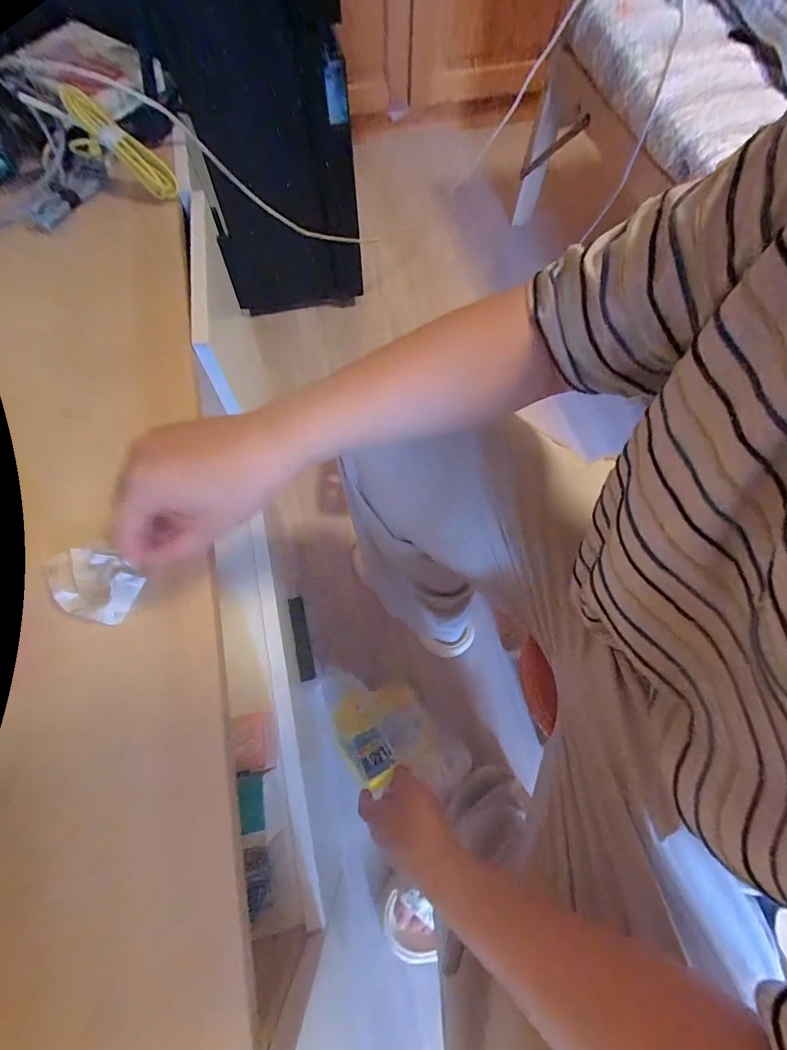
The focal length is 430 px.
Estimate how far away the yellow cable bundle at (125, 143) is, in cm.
53.2
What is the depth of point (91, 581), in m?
0.341
